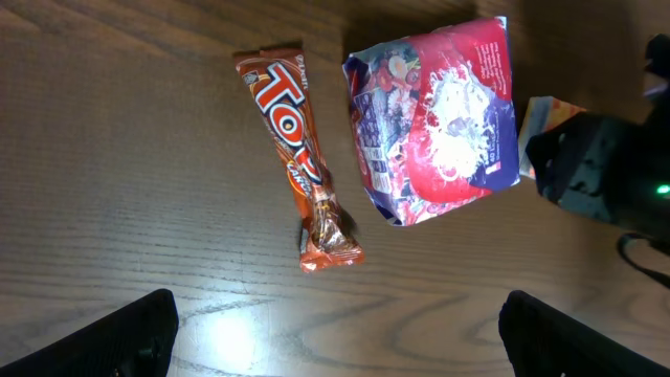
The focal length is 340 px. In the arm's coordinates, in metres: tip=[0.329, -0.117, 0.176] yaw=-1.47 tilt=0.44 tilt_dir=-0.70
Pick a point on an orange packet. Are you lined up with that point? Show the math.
Orange packet: pixel (270, 69)
Spot straight below the gripper: (260, 197)
Gap right in the image ≈ 0.005 m
Gap up in the image ≈ 0.094 m
Image right, in the arm's axes = (cos(yaw), sin(yaw)) = (cos(-1.47), sin(-1.47)) = (0.101, -0.995)
Image up, in the arm's axes = (-sin(yaw), cos(yaw)) = (0.995, 0.101)
Move = gap right × image right + gap up × image up = 0.005 × (0.101, -0.995) + 0.094 × (0.995, 0.101) = (0.094, 0.005) m
New position = tip + move = (0.329, -0.117) + (0.094, 0.005) = (0.423, -0.112) m
Length of the move = √(0.094² + 0.005²) = 0.094 m
Lined up (within 0.02 m)? 0.094 ≥ 0.02, so no
